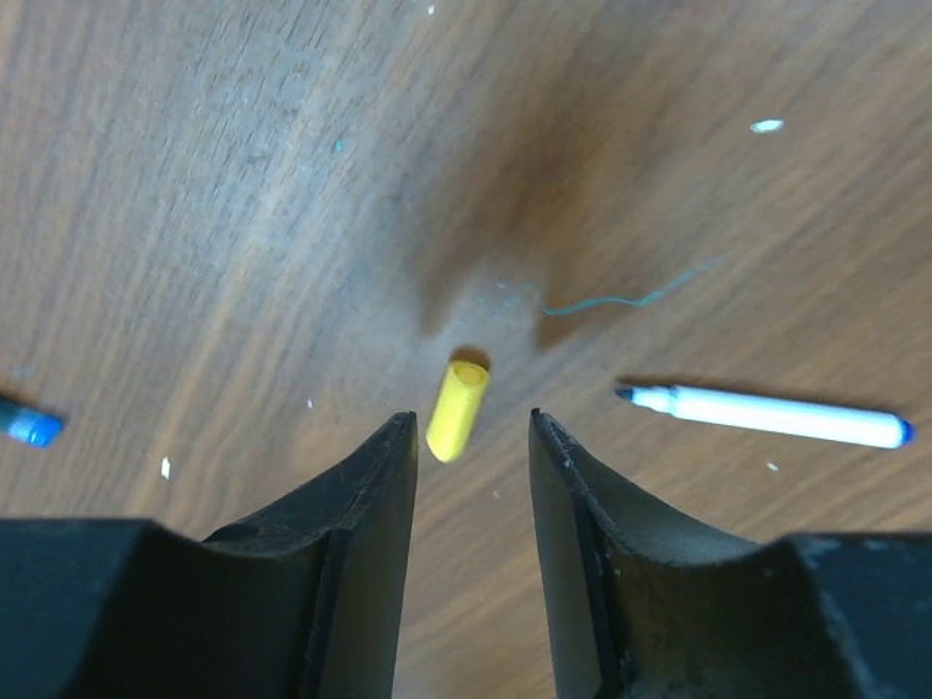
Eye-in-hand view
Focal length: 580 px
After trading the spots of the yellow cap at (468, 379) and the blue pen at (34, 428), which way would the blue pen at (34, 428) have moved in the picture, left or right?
right
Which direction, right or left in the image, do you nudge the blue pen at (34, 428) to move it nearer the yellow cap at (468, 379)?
right
